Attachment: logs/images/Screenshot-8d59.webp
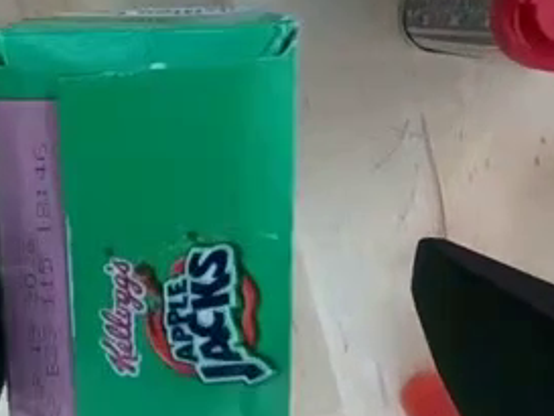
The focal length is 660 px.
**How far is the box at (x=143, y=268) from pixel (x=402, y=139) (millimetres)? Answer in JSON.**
{"result_mm": 139}

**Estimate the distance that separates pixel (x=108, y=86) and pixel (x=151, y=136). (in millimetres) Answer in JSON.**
{"result_mm": 8}

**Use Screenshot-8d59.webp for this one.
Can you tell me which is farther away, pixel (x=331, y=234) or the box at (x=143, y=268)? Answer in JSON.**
{"result": "pixel (x=331, y=234)"}

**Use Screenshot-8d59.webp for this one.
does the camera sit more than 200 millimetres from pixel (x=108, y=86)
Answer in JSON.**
{"result": false}

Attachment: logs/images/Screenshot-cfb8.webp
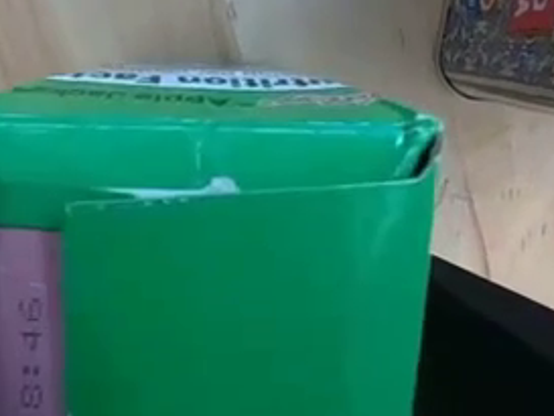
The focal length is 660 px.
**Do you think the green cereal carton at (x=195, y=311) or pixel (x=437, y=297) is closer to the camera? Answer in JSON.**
{"result": "green cereal carton at (x=195, y=311)"}

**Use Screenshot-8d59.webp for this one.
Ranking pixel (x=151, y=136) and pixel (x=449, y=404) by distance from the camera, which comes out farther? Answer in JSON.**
{"result": "pixel (x=449, y=404)"}

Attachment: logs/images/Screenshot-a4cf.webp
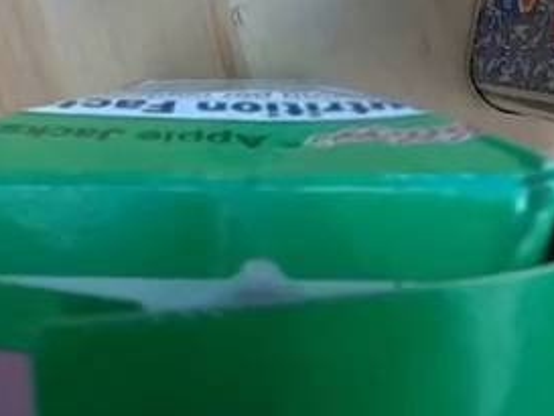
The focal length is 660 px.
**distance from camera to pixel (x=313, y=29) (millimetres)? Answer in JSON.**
{"result_mm": 150}

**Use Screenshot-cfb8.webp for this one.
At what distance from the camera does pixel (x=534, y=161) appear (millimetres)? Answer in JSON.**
{"result_mm": 176}

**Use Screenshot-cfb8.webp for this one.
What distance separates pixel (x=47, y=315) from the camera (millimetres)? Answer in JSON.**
{"result_mm": 58}

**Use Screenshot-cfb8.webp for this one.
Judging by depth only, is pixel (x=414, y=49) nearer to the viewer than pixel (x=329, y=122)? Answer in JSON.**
{"result": false}

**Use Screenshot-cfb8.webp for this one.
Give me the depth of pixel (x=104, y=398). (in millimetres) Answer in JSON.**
{"result_mm": 60}

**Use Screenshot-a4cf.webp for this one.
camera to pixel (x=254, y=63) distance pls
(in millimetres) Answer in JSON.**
{"result_mm": 152}

